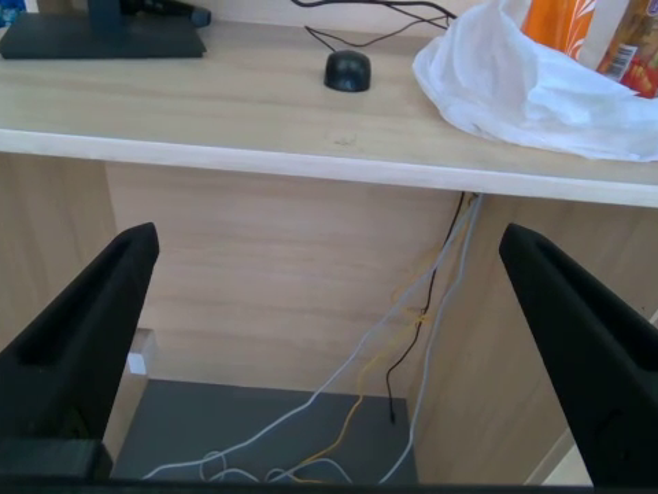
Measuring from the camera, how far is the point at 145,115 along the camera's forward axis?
388 millimetres

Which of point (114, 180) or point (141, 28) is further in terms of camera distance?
point (114, 180)

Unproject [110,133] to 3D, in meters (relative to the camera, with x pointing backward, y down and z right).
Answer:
(-0.354, -0.092, -0.179)

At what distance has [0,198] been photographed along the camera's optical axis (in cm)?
56.9

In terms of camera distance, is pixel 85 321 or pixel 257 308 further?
pixel 257 308

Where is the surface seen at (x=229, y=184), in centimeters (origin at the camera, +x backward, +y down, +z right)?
(-87.3, -12.1, -19.7)

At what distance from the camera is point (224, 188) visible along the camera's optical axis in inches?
34.60

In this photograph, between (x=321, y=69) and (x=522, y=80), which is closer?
(x=522, y=80)

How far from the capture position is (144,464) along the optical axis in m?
1.058

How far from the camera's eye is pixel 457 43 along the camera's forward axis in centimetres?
44.4

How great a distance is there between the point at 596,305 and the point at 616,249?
49.6 cm

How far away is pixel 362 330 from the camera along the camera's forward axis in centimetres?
111.7

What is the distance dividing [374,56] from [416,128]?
0.761 feet

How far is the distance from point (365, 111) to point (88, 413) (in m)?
0.403

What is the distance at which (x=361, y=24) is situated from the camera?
728mm

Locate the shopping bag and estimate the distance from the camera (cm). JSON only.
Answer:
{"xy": [561, 89], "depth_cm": 32.7}

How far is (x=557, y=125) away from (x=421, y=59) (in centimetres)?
17.9

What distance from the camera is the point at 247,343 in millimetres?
1153
